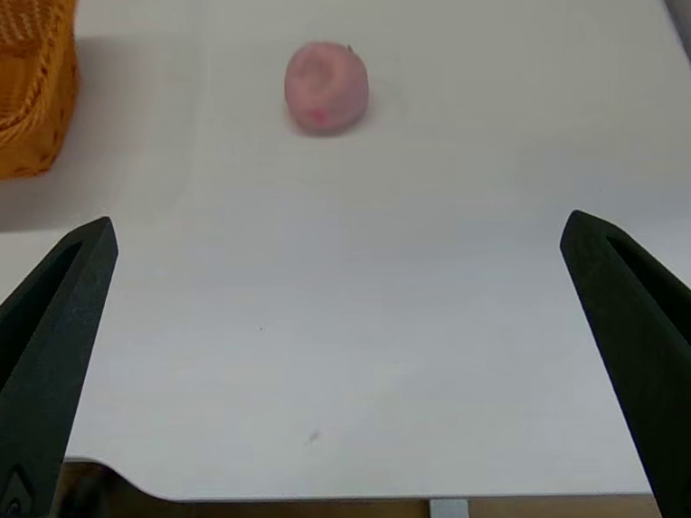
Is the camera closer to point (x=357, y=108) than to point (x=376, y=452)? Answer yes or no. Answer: no
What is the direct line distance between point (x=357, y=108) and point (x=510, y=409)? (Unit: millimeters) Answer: about 233 mm
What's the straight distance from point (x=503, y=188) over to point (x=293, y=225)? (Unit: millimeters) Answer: about 147 mm
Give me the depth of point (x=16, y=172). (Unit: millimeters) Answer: about 413 mm
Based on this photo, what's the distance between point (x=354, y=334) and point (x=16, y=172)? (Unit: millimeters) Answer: about 278 mm
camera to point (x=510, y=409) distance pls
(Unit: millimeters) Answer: about 342 mm
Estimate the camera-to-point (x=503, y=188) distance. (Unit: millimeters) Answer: about 415 mm
